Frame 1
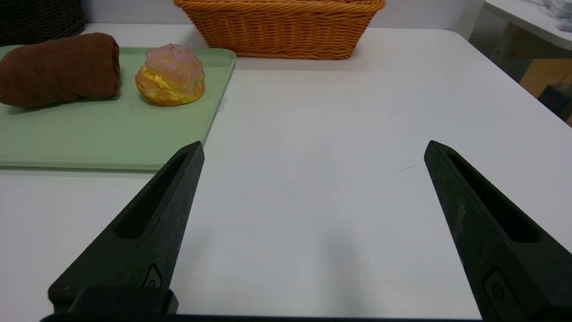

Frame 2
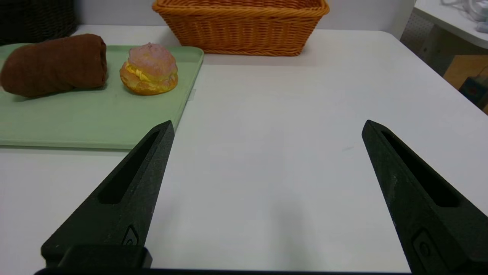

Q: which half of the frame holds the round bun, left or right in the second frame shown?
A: left
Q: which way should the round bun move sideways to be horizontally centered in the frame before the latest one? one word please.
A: right
